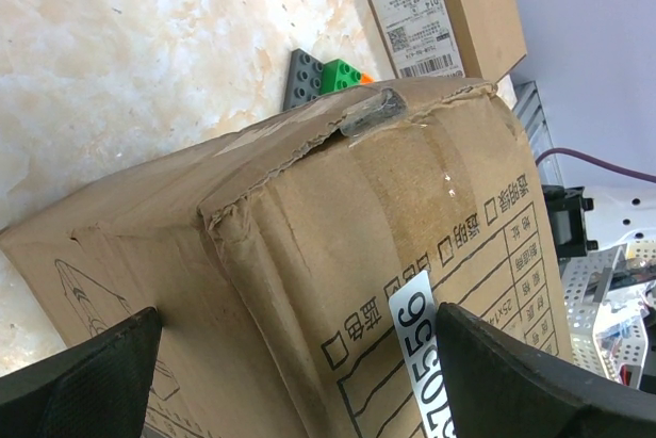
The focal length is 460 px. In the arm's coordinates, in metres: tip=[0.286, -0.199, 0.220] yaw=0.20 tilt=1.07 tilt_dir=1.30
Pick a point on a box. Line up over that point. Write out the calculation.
Box: at (453, 37)
Spot straight below the gripper: (299, 315)
Gap right in the image ≈ 0.303 m
Gap up in the image ≈ 0.242 m
Image right, in the arm's axes = (cos(yaw), sin(yaw)) = (cos(0.20), sin(0.20)) = (0.980, 0.199)
Image up, in the arm's axes = (-sin(yaw), cos(yaw)) = (-0.199, 0.980)
Move = gap right · image right + gap up · image up = 0.303 · (0.980, 0.199) + 0.242 · (-0.199, 0.980) = (0.249, 0.297) m
Goal = tip + move = (0.286, -0.199) + (0.249, 0.297) = (0.535, 0.098) m
Distance to move = √(0.249² + 0.297²) = 0.388 m
Lined up before the move (within 0.02 m)? 0.388 ≥ 0.02, so no
